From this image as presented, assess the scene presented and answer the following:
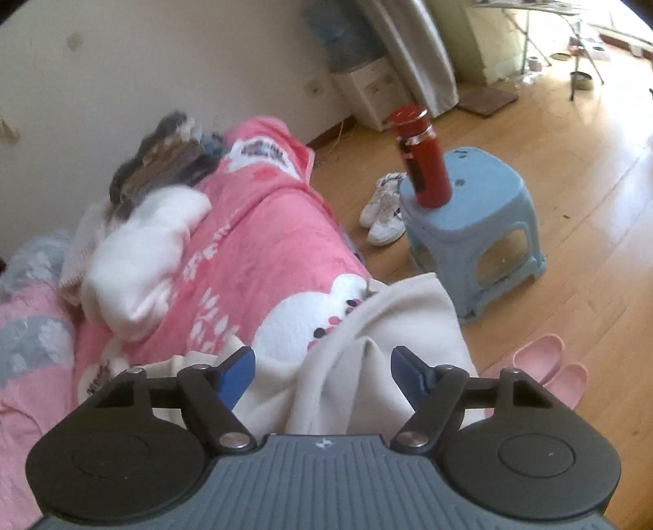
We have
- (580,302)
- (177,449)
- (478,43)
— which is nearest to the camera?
(177,449)

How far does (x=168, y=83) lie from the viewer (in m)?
1.063

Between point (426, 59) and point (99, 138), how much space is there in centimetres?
153.5

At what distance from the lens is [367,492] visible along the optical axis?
44 millimetres

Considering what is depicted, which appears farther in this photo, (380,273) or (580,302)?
(380,273)

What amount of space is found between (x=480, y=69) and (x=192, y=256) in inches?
58.54

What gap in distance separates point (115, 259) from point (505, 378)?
0.426m

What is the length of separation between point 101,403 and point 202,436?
3.5cm

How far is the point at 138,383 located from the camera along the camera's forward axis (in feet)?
0.242

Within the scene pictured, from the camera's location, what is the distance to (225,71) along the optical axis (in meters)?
1.125

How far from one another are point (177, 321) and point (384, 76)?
4.253 ft

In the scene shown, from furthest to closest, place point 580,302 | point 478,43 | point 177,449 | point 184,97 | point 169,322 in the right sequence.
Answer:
1. point 184,97
2. point 478,43
3. point 580,302
4. point 169,322
5. point 177,449

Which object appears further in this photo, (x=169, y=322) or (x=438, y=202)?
(x=438, y=202)

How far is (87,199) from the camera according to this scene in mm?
1212

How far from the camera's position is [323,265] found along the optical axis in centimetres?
31.1

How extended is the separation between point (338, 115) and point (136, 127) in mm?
1045

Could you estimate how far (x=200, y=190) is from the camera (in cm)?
55.9

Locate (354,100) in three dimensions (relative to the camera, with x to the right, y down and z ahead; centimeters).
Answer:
(13.5, -89.2, 131.6)

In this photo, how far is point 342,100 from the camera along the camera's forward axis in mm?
1399

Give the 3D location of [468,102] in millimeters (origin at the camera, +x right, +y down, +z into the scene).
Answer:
(658, -835, 1137)

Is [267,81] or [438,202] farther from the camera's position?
[267,81]

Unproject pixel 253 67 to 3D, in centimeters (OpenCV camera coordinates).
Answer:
(-35.1, -101.6, 115.4)

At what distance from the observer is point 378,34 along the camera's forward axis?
0.939m
